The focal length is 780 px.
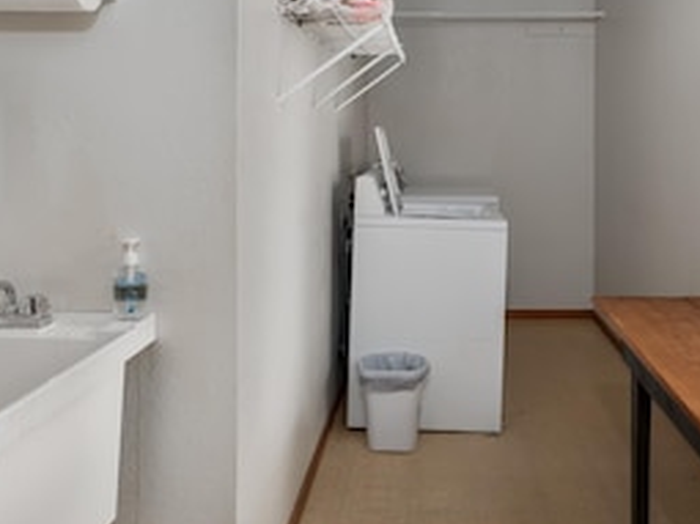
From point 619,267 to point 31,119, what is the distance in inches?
137

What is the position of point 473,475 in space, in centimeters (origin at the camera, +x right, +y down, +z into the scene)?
(47, 78, 300)

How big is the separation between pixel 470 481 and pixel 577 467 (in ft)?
1.39

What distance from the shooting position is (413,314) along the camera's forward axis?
133 inches

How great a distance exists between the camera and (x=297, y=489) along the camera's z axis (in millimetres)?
2784

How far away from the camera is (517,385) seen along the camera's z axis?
3940 millimetres

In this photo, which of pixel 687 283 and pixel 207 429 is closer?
pixel 207 429

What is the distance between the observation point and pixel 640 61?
3.83 meters

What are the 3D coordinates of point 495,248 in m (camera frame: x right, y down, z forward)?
(0.62, -0.07, 3.26)

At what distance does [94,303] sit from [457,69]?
12.0 feet

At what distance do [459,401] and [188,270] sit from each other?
1.85m

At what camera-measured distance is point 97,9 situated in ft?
5.71

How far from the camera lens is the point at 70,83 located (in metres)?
1.79

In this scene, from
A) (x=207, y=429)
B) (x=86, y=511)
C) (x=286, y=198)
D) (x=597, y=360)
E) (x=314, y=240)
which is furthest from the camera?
(x=597, y=360)

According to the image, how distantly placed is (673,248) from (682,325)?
1401 millimetres

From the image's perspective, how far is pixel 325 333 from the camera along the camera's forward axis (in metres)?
3.44

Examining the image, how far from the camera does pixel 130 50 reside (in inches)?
69.5

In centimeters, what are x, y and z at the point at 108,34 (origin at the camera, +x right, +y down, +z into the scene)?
(-54, -52, 176)

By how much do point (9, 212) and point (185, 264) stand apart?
16.5 inches

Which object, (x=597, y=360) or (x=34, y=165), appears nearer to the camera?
(x=34, y=165)

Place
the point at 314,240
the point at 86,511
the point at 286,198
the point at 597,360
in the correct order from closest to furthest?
the point at 86,511, the point at 286,198, the point at 314,240, the point at 597,360

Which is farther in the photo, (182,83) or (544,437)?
(544,437)

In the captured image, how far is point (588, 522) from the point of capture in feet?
8.59
